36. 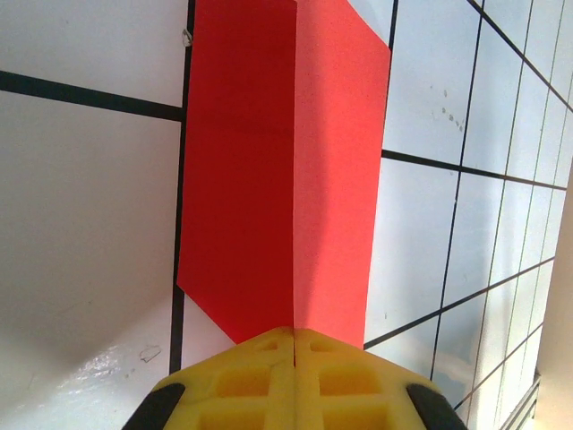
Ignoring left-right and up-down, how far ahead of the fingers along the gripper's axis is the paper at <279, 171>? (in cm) 1.7 centimetres
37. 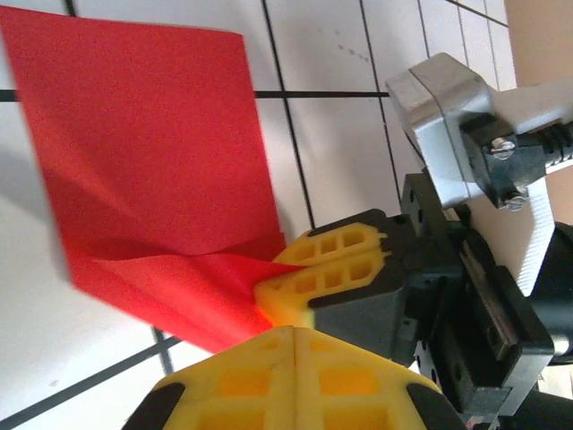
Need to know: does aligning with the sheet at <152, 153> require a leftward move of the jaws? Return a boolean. true
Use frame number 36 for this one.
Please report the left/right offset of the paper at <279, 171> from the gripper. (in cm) left 0.3 centimetres
